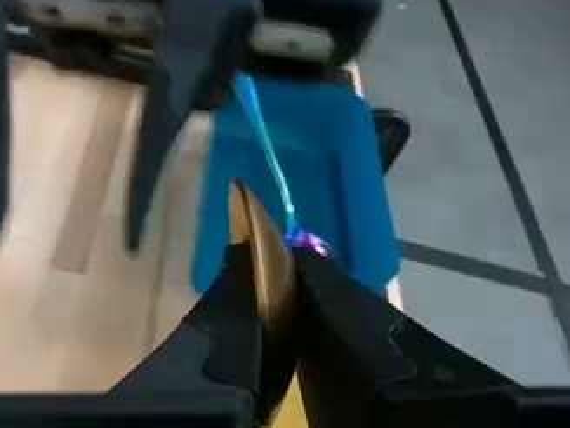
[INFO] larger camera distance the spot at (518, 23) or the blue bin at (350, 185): The spot at (518, 23)
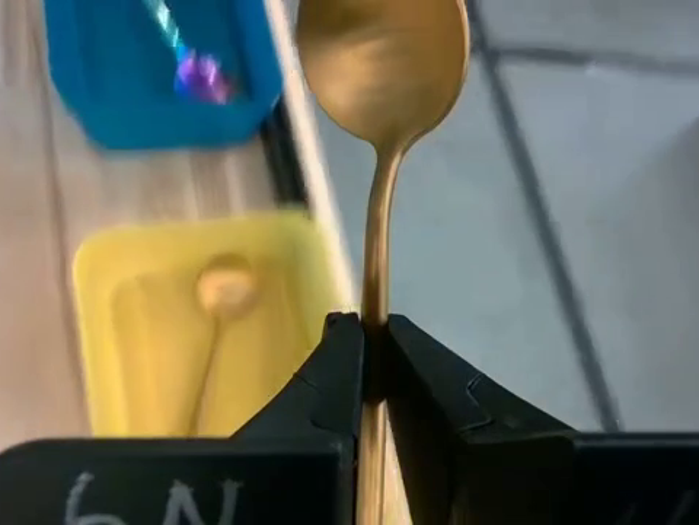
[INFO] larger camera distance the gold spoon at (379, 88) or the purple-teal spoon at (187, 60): The purple-teal spoon
